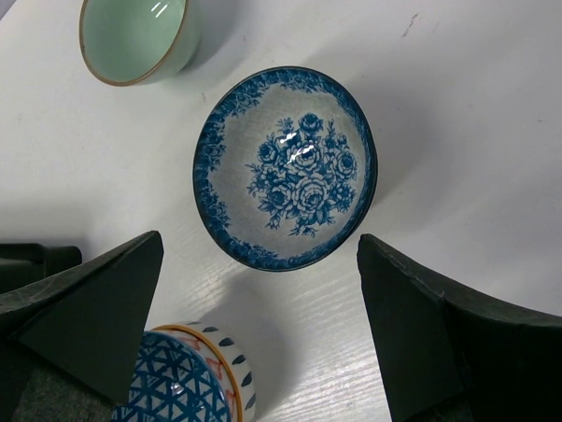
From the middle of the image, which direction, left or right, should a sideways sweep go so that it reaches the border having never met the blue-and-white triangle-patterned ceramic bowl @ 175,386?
Right
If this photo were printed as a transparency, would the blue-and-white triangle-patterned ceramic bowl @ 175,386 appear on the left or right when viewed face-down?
Right
